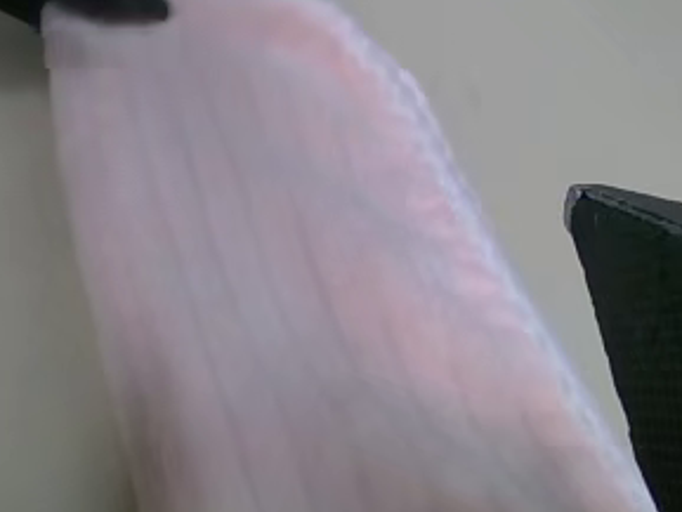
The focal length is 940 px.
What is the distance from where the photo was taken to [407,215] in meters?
0.259

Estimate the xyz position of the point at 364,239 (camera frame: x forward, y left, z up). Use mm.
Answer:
(247, -6, 5)

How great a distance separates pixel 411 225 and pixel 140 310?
8.2 centimetres

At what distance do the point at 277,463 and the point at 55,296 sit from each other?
2.41 inches

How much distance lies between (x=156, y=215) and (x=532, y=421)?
0.099 meters

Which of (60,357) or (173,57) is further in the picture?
(173,57)

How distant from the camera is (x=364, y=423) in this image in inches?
8.18

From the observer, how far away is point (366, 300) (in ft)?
0.764

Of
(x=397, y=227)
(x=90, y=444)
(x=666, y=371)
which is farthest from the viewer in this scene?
(x=397, y=227)

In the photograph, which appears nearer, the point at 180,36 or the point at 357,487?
the point at 357,487

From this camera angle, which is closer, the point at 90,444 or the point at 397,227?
the point at 90,444

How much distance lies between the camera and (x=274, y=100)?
27.3cm

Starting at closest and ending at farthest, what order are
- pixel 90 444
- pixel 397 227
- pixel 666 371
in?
1. pixel 666 371
2. pixel 90 444
3. pixel 397 227

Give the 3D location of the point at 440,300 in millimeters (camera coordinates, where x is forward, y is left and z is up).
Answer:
(241, -24, -11)

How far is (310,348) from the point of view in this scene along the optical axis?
0.713 ft

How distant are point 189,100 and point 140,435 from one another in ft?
0.352

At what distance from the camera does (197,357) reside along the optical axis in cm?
20.5

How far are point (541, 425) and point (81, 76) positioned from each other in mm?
148

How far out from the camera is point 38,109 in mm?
239

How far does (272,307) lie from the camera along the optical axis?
0.221 meters

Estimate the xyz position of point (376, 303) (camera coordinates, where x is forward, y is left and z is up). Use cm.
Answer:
(23.4, -0.8, -1.1)

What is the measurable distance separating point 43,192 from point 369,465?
0.100 meters

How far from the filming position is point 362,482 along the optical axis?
19.7cm
